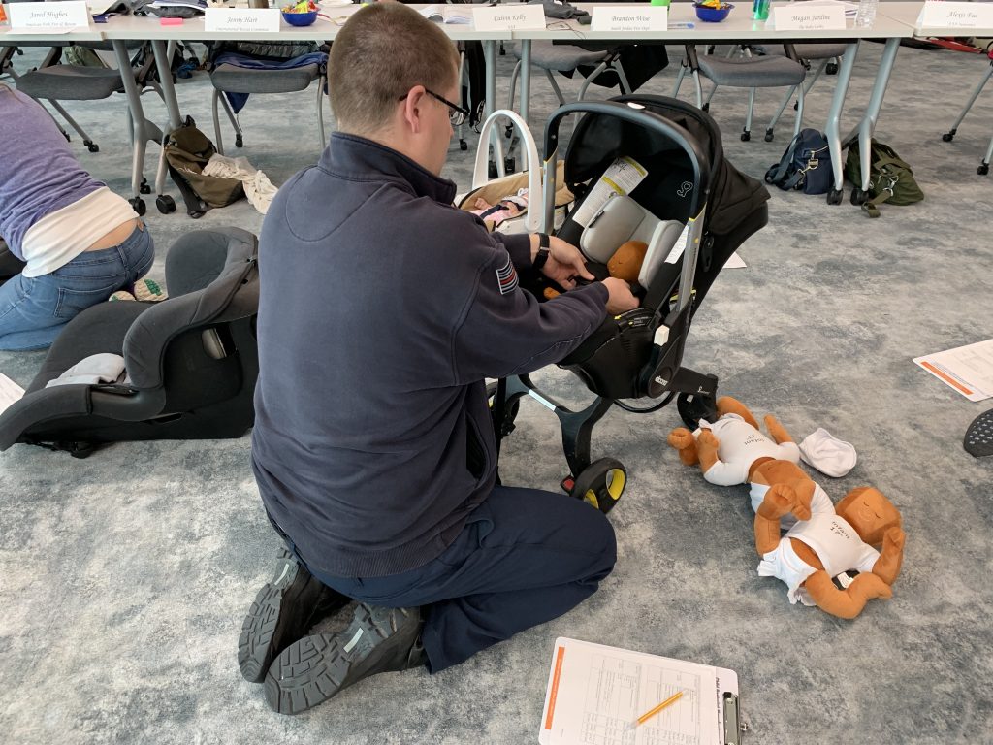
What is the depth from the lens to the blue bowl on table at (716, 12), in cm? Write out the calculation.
Edges: (694, 7), (733, 7)
Real size across the line of sight ≈ 18.7 cm
Apparent size = 733 - 694 = 39 px
Focal length ≈ 720 px
Distance from the camera = focal length * real size / apparent size = 720 * 18.7 / 39 = 345.2 cm
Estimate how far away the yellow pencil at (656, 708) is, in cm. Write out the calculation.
Edges: (635, 725), (683, 692)
Real size across the line of sight ≈ 11.9 cm
Apparent size = sqrt((683 - 635)^2 + (725 - 692)^2) = 58 px
Distance from the camera = focal length * real size / apparent size = 720 * 11.9 / 58 = 147.7 cm
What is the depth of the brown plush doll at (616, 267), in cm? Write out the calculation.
Edges: (543, 295), (644, 292)
Real size across the line of sight ≈ 26.7 cm
Apparent size = sqrt((644 - 543)^2 + (295 - 292)^2) = 101 px
Distance from the camera = focal length * real size / apparent size = 720 * 26.7 / 101 = 190.3 cm
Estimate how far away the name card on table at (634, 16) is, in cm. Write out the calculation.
Edges: (591, 18), (668, 18)
Real size across the line of sight ≈ 36.0 cm
Apparent size = 668 - 591 = 77 px
Distance from the camera = focal length * real size / apparent size = 720 * 36.0 / 77 = 336.6 cm
